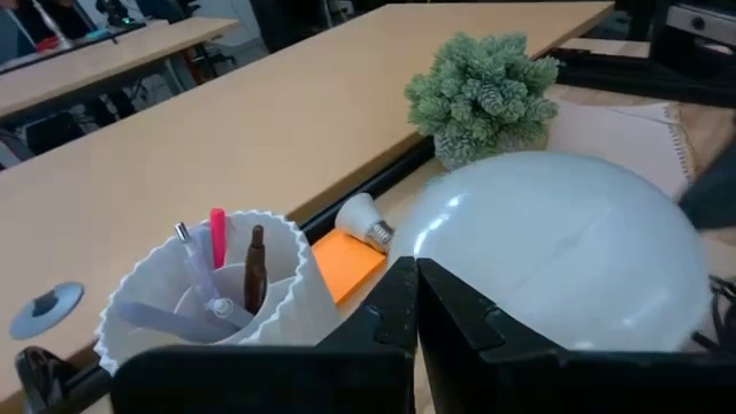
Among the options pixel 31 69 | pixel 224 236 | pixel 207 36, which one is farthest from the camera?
pixel 31 69

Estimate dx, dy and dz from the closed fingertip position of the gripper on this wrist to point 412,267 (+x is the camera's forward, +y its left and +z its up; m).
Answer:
(-0.013, 0.000, 0.004)

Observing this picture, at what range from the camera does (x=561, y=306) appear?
0.363ft

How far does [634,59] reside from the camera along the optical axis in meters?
0.52

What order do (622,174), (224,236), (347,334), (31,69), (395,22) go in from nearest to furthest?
(347,334), (622,174), (224,236), (395,22), (31,69)

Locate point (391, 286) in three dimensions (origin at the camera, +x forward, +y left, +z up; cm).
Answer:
(8.4, -0.5, -1.7)

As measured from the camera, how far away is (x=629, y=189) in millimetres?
122

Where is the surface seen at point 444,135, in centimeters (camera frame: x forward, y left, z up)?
(36.9, -7.2, 7.5)

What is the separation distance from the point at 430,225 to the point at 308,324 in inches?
3.81

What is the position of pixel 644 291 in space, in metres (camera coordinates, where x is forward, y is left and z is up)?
(0.106, -0.079, -0.023)

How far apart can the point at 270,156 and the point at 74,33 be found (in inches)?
111.66

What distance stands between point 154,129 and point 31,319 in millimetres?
503

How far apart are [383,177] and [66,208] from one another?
0.54m

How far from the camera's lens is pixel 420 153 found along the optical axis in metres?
0.47

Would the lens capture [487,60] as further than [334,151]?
No

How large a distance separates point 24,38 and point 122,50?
38.02 inches

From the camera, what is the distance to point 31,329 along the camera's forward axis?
0.39m

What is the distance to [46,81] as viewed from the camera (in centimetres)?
178.4

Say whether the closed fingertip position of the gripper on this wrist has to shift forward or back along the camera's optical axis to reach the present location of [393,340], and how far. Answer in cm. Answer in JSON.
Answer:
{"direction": "back", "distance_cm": 5.0}

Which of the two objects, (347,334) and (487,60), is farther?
(487,60)

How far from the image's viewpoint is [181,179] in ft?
1.92

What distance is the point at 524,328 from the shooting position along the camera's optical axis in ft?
0.21

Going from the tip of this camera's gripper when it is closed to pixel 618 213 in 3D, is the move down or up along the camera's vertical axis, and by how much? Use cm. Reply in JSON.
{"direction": "up", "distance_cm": 1.8}

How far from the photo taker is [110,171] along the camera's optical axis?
67.3 centimetres

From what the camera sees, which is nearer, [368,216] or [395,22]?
[368,216]

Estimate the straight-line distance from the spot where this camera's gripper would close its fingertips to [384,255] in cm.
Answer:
24.5

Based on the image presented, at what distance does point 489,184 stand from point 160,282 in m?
0.20
